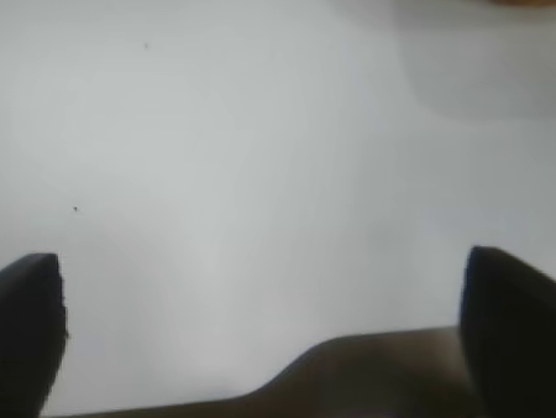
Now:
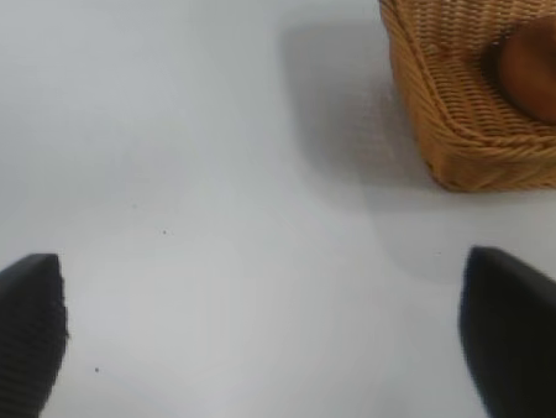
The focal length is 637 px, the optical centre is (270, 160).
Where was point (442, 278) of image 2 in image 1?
[473, 114]
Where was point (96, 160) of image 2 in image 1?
out of view
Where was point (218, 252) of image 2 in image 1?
[212, 74]
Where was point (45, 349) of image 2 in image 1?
on the gripper
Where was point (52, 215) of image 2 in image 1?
[8, 17]
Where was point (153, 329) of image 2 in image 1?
[138, 165]
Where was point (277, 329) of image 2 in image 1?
[279, 169]
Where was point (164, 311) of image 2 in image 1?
[150, 144]
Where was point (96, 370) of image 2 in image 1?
[76, 209]
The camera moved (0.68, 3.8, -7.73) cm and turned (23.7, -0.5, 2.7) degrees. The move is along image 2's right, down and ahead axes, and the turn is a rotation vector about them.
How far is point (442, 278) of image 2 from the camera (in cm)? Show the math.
In image 1: (473, 114)
Lens distortion: small
Without the rotation = (473, 114) rotated by (-23.7, 0.5, -2.7) degrees = (495, 376)
Shift in y = 376 - 278 = 98 px
Pixels from centre = 376 - 160 = 216 px
Depth = (focal length * move down - pixels from centre * move ahead) / shift = (637 * 3.8 - 216 * (-7.73)) / 98 = (2420.6 - (-1669.68)) / 98 = 4090.28 / 98 = 41.7 cm
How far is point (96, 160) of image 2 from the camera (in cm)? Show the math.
In image 1: out of view, so can't triangulate
Estimated depth ≈ 45.1 cm
